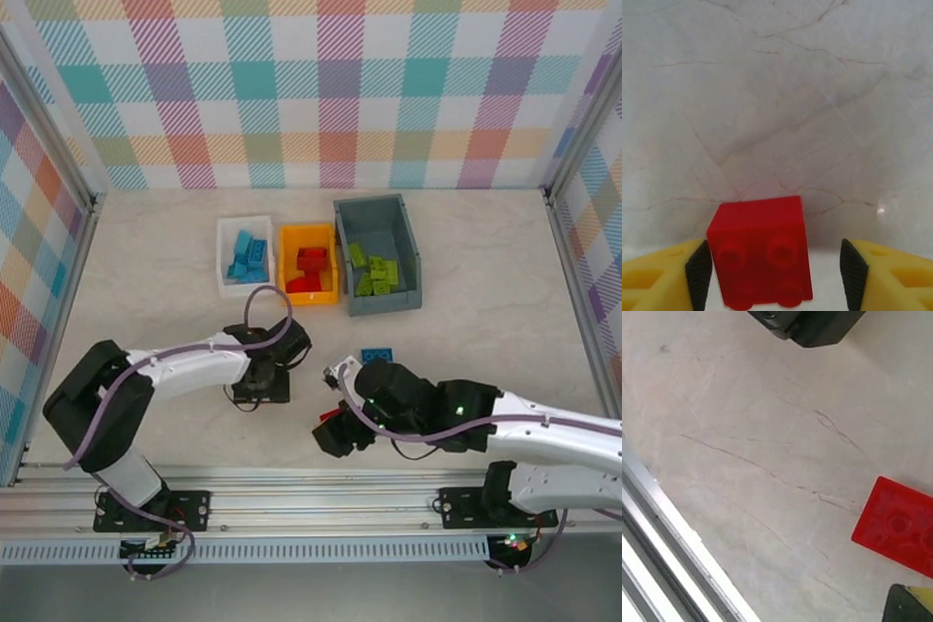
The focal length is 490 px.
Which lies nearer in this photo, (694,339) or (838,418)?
(838,418)

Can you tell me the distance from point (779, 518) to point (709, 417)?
69 mm

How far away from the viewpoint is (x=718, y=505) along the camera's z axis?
26.1cm

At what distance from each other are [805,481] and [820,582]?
49 millimetres

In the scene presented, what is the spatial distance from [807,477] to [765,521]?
0.03 meters

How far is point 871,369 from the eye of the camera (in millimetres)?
257

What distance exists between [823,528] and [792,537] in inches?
0.63

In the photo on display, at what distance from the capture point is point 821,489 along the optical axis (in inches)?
9.90

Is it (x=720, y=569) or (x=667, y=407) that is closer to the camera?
(x=720, y=569)

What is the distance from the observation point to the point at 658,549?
265 millimetres

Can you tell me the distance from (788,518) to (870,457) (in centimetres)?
5.1

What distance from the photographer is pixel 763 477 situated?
25.9 centimetres

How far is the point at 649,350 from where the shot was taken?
0.29 meters

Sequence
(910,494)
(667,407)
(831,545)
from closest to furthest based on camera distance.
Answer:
(910,494) < (831,545) < (667,407)

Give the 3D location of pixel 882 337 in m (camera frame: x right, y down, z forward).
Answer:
(0.054, -0.068, 0.259)

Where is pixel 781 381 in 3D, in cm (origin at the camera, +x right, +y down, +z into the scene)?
(0.2, -4.6, 26.6)

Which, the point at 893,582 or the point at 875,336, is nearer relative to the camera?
the point at 893,582

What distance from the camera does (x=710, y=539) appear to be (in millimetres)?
259

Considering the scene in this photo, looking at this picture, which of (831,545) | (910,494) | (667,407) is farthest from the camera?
(667,407)

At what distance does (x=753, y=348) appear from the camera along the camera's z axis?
0.27 m

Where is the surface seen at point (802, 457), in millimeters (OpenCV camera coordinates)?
(12, -5, 257)

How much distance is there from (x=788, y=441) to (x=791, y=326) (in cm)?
7.7

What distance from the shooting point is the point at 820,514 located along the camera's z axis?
9.83 inches
